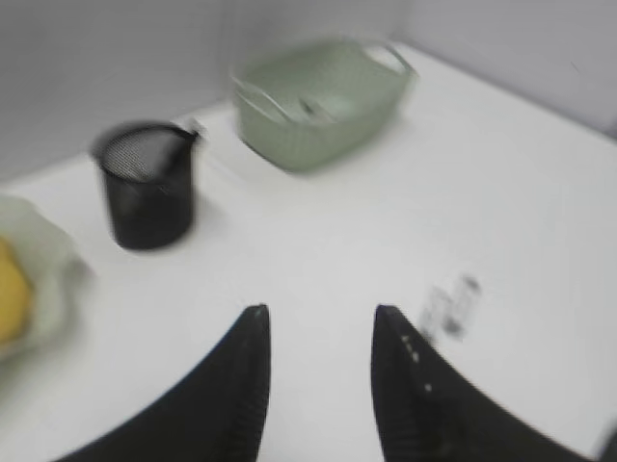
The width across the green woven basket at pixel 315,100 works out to 24 centimetres.
